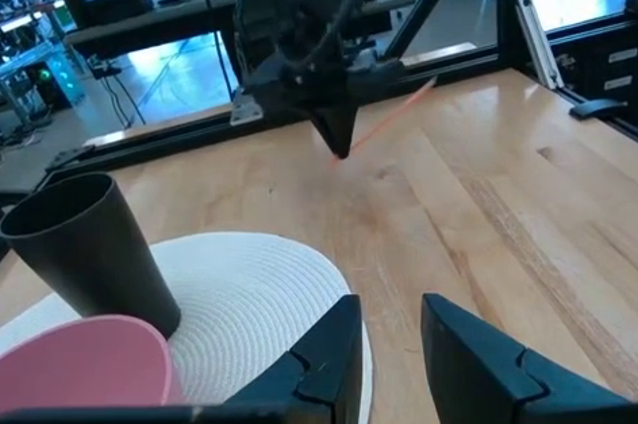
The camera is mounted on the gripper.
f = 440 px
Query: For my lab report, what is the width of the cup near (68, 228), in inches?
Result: 2.9
